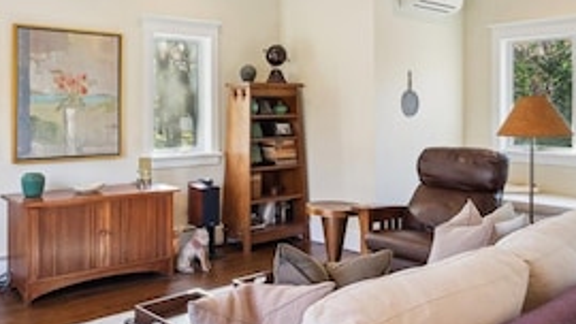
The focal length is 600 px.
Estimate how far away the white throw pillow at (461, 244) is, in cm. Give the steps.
Endpoints: (431, 247), (495, 227)
Actual span ≈ 28.7 cm
Span in the image = √((495 - 431)² + (247 - 227)²) = 67 px
Depth = focal length × actual span / span in the image = 600 × 28.7 / 67 = 257.0 cm
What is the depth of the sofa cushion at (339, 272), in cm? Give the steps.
Endpoints: (272, 262), (390, 270)
Actual span ≈ 39.5 cm
Span in the image = √((390 - 272)² + (270 - 262)²) = 118 px
Depth = focal length × actual span / span in the image = 600 × 39.5 / 118 = 200.8 cm
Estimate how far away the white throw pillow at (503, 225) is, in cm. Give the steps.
Endpoints: (490, 242), (527, 223)
Actual span ≈ 19.0 cm
Span in the image = √((527 - 490)² + (242 - 223)²) = 42 px
Depth = focal length × actual span / span in the image = 600 × 19.0 / 42 = 271.4 cm
